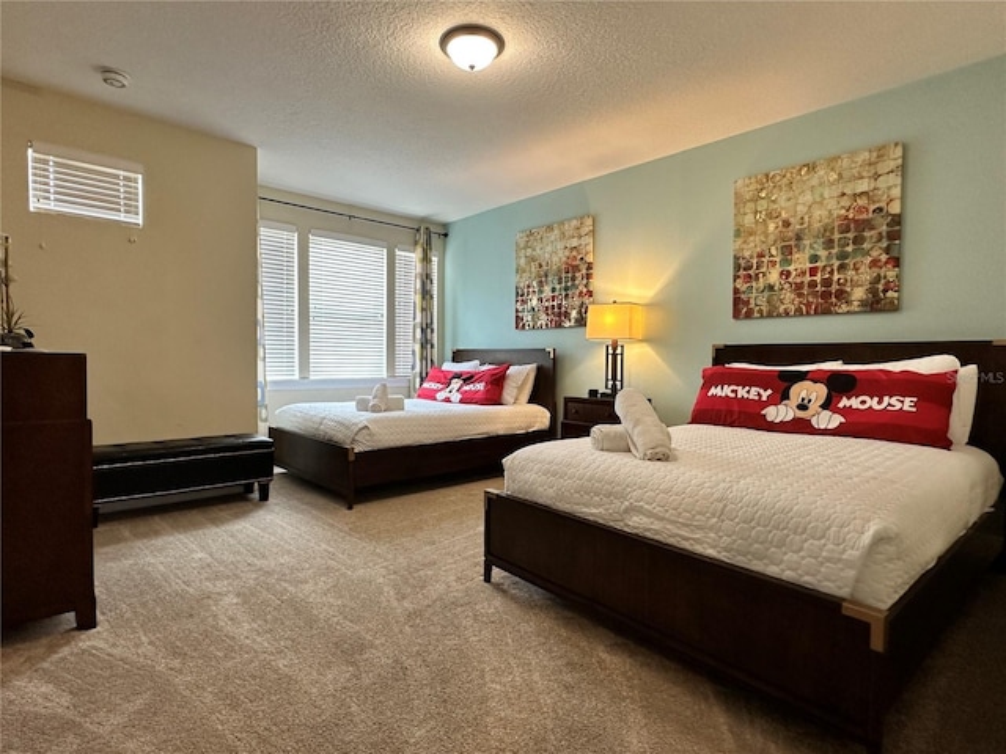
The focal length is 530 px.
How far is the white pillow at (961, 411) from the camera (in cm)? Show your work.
Opposite edges: (970, 364), (957, 448)
Real span ≈ 40.0 cm
Span in pixels = √((970 − 957)² + (448 − 364)²) = 85 px
Distance = focal length × real span / span in pixels = 530 × 40.0 / 85 = 249.4 cm
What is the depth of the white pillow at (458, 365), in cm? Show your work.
Opposite edges: (441, 366), (480, 364)
Real span ≈ 41.0 cm
Span in pixels = √((480 − 441)² + (366 − 364)²) = 39 px
Distance = focal length × real span / span in pixels = 530 × 41.0 / 39 = 557.2 cm
